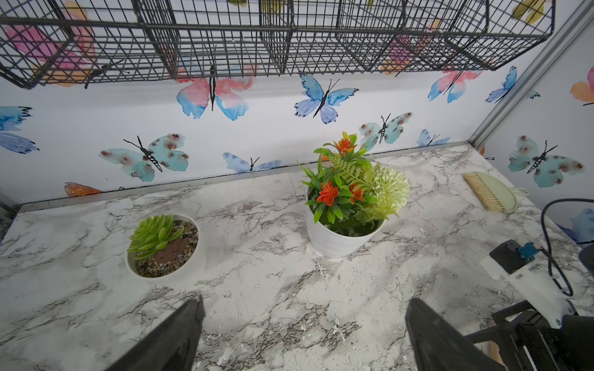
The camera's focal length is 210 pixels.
* **camera-to-white bracket at column 529, row 282 distance:** 9.7 inches.
* **the white bracket at column 529, row 282 sideways distance from gripper:** 10.7 inches to the right.
